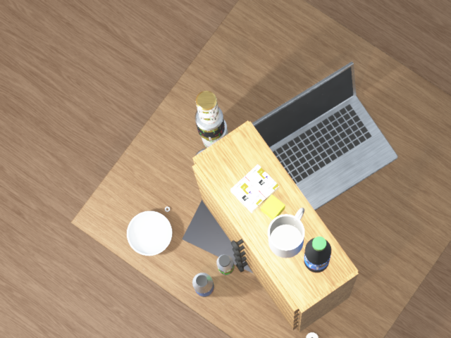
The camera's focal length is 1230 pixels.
Find the distance between the bowl located at (149, 233) and the camera.
1: 5 feet
2: 11 feet
3: 8 feet
2
Estimate the distance from the camera to the laptop located at (326, 138).
1: 7 feet
2: 5 feet
3: 11 feet
4: 3 feet
3
Need depth of point (359, 143) from the camera.
1: 11 feet
2: 6 feet
1
Is point (350, 84) further away from the camera than the bottle located at (317, 254)?
1: Yes
2: No
1
Compute the norm of the vector from the bowl located at (149, 233) to the laptop located at (326, 138). A rough figure will do.
2 feet.
Which has more distance from the camera: the mug located at (287, 234) or point (410, 109)?
1: point (410, 109)
2: the mug located at (287, 234)
1
